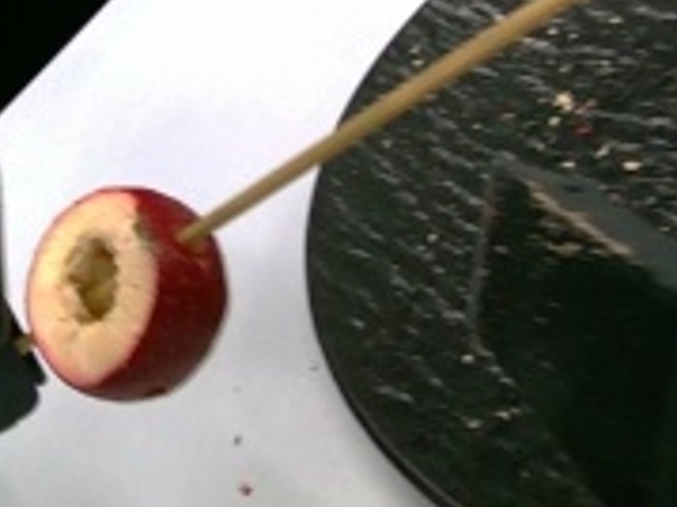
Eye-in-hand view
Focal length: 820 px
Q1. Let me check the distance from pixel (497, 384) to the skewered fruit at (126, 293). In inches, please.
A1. About 3.2 in, straight-line.

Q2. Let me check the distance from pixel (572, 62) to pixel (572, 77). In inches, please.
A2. About 0.2 in, straight-line.

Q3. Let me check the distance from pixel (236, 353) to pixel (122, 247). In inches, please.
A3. About 4.9 in, straight-line.

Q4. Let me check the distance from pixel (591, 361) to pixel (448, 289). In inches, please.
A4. About 4.0 in, straight-line.

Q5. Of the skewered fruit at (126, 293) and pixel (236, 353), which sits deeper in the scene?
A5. Pixel (236, 353) is farther.

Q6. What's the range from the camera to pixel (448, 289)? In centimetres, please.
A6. About 18.9 cm.

